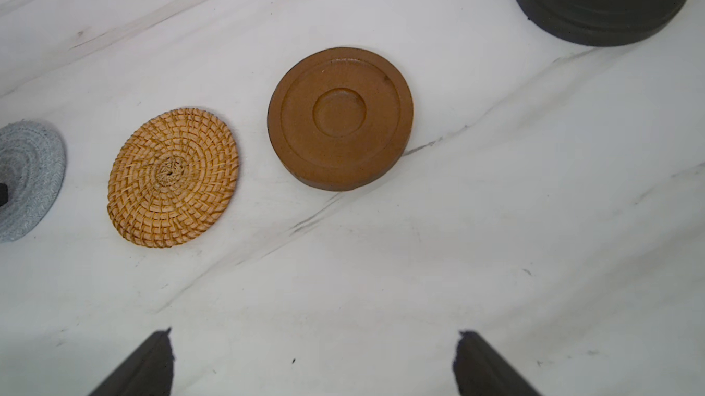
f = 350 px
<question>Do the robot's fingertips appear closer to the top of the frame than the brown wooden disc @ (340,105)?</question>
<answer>no</answer>
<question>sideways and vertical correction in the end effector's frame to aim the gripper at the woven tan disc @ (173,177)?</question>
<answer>11 cm left, 4 cm down</answer>
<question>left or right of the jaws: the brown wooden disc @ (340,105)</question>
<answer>right</answer>
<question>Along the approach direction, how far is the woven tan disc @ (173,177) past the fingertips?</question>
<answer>around 17 cm</answer>
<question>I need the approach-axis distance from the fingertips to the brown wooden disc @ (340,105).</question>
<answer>around 19 cm</answer>
